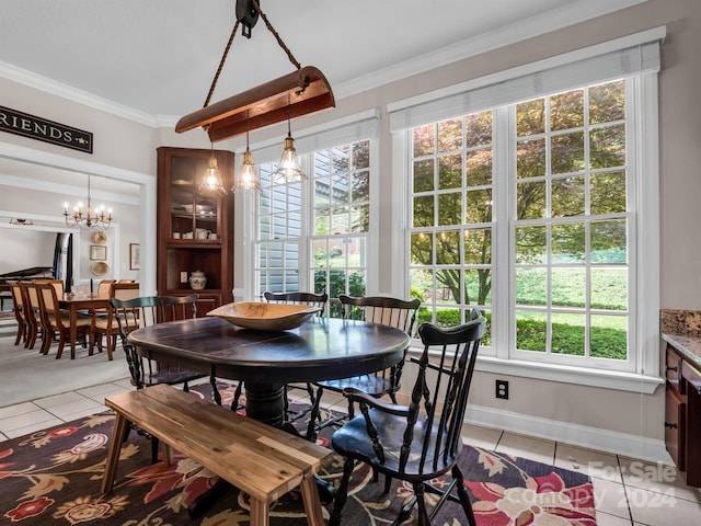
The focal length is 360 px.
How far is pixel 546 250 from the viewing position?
2.67 meters

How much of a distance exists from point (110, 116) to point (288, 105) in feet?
9.65

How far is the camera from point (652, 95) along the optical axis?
7.38 feet

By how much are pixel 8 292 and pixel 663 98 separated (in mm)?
12440

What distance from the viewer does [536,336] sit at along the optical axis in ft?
8.84

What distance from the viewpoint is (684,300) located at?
216 cm

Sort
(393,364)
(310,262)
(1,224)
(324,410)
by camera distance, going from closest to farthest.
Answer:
1. (393,364)
2. (324,410)
3. (310,262)
4. (1,224)

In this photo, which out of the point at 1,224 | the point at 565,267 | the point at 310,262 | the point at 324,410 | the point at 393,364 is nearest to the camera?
the point at 393,364

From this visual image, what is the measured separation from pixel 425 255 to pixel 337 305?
3.01 feet

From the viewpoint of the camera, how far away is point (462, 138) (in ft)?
9.82

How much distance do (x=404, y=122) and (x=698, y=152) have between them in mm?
1957

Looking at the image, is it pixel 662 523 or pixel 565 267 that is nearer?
pixel 662 523

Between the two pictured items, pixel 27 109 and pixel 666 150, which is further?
pixel 27 109

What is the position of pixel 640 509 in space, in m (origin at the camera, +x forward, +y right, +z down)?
(1.80, 1.44, 1.22)

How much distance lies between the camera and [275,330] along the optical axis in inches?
79.3

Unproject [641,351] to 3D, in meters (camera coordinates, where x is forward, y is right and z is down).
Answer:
(2.29, 1.84, 0.56)

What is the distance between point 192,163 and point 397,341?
12.7 feet

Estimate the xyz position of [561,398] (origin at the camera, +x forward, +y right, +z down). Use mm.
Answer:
(2494, 1453, 932)

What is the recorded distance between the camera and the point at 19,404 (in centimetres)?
324

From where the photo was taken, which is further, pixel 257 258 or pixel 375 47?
pixel 257 258

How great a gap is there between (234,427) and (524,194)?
250cm

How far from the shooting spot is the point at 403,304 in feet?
8.63

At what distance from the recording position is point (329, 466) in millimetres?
2172
